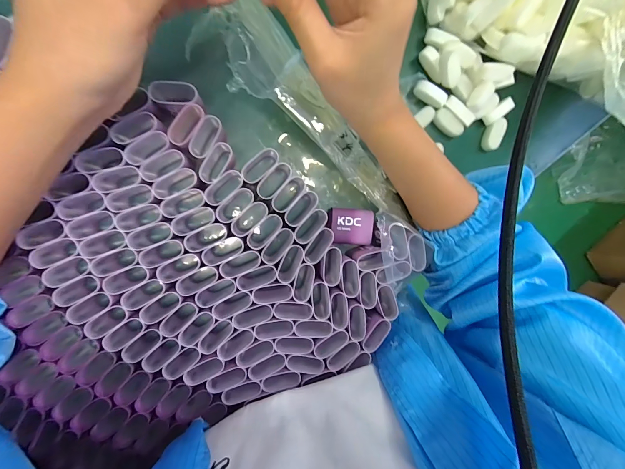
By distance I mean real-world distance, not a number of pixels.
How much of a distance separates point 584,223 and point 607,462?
140.9cm

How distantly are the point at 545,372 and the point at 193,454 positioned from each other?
0.242 m

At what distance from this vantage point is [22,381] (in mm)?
230

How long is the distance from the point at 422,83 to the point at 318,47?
0.159 metres

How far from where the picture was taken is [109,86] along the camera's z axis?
0.158 metres

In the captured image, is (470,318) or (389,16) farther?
(470,318)

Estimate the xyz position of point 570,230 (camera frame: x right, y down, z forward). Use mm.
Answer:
(1063, -16, 1202)

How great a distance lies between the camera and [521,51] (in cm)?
27.1

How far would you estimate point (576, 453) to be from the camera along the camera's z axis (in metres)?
0.161

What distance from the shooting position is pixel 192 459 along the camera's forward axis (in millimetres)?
186

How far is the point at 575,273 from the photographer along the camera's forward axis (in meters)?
1.258

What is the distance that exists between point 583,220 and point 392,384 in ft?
4.639

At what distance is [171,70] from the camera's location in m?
0.248

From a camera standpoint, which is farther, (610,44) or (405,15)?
(610,44)

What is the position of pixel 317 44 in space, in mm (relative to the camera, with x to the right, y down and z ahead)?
(3, -108, 167)

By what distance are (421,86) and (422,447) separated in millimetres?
296

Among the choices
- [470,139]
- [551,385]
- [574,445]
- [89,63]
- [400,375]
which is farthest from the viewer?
[470,139]

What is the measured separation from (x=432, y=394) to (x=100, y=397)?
0.260 meters

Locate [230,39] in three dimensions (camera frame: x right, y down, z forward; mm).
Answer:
(-62, -149, 222)

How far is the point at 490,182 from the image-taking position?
283 millimetres

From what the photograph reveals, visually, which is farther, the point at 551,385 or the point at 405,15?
the point at 551,385

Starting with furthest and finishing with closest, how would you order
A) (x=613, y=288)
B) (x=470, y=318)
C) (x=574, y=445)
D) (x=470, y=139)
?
(x=613, y=288)
(x=470, y=139)
(x=470, y=318)
(x=574, y=445)

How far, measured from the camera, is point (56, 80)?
0.141m
